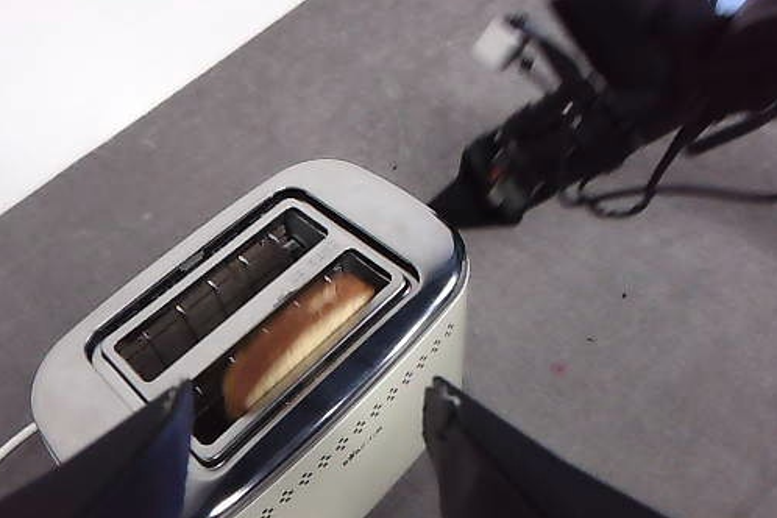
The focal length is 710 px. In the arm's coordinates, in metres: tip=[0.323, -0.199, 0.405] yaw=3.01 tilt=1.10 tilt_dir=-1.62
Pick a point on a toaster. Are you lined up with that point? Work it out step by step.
Toaster: pixel (289, 473)
Where the gripper would land if it went straight down: below the picture
Error right in the picture: about -0.047 m
Error up in the picture: about 0.092 m
Picture right, in the arm's axes = (cos(yaw), sin(yaw)) = (cos(3.01), sin(3.01)) = (-0.991, 0.131)
Picture up, in the arm's axes = (-sin(yaw), cos(yaw)) = (-0.131, -0.991)
Move = error right * picture right + error up * picture up = -0.047 * (-0.991, 0.131) + 0.092 * (-0.131, -0.991) = (0.035, -0.097) m
Target = tip + move = (0.323, -0.199) + (0.035, -0.097) = (0.358, -0.296) m
Distance to move = sqrt(0.035^2 + (-0.097)^2) = 0.103 m
Lined up (within 0.02 m)? 0.103 >= 0.02, so no
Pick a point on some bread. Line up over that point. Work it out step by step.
Bread: pixel (323, 306)
Where the gripper would land if it went straight down: below the picture
Error right in the picture: about -0.025 m
Error up in the picture: about 0.180 m
Picture right, in the arm's axes = (cos(yaw), sin(yaw)) = (cos(3.01), sin(3.01)) = (-0.991, 0.131)
Picture up, in the arm's axes = (-sin(yaw), cos(yaw)) = (-0.131, -0.991)
Move = error right * picture right + error up * picture up = -0.025 * (-0.991, 0.131) + 0.180 * (-0.131, -0.991) = (0.001, -0.182) m
Target = tip + move = (0.323, -0.199) + (0.001, -0.182) = (0.324, -0.381) m
Distance to move = sqrt(0.001^2 + (-0.182)^2) = 0.182 m
Lined up to begin with (within 0.02 m)? 0.182 >= 0.02, so no
